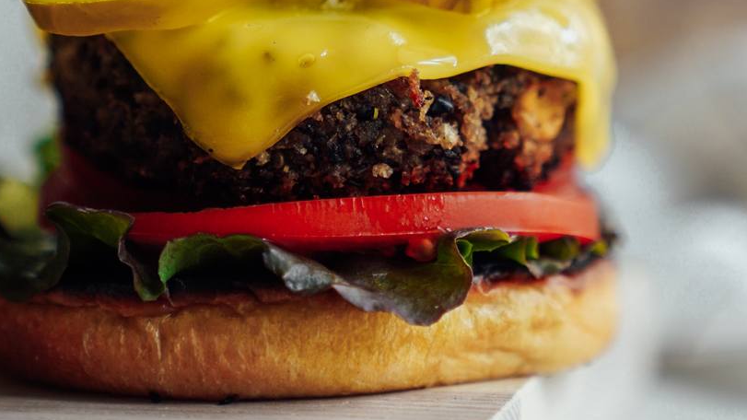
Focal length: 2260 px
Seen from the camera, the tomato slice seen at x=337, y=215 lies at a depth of 14.1 in.
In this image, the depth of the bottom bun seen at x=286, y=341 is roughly 14.0 in.
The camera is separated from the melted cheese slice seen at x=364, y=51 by 13.9 in.
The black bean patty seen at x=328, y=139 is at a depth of 14.1 in.
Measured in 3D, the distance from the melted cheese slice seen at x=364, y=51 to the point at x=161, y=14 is 1.3 in.
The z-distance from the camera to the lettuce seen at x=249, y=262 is 14.1 in.
